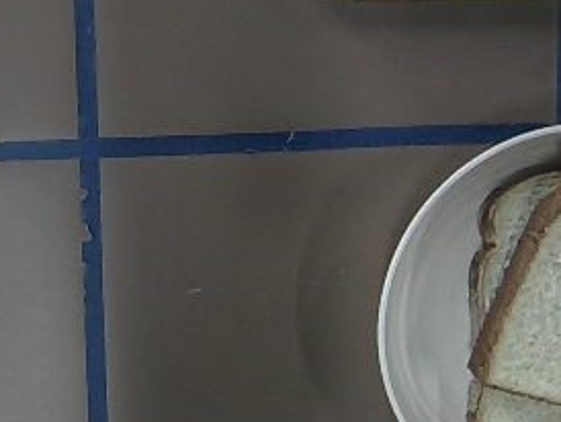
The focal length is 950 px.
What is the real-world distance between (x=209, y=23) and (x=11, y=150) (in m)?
0.116

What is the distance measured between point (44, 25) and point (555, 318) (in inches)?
11.24

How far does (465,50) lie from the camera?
497mm

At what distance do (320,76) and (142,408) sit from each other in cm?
19.1

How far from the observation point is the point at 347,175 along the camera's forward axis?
1.611 feet

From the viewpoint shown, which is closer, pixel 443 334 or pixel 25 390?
pixel 25 390

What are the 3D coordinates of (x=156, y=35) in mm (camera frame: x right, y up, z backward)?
(-61, 86, -466)

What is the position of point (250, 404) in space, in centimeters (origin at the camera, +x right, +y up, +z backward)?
(-1.5, -10.0, -49.2)

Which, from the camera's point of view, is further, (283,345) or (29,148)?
(283,345)

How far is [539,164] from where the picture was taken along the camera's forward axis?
1.642 feet

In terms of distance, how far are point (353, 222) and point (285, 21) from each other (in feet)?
0.348

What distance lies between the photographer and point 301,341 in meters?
0.494

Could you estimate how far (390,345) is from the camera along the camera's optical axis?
0.481 m

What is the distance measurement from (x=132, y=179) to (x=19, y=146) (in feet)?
0.190

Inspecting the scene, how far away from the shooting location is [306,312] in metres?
0.493

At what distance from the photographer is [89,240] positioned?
18.44 inches

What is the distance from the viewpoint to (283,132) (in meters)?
0.482

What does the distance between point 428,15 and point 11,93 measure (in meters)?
0.210

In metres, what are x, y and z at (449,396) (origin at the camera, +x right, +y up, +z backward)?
(0.086, -0.096, -0.505)

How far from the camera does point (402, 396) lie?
1.586ft
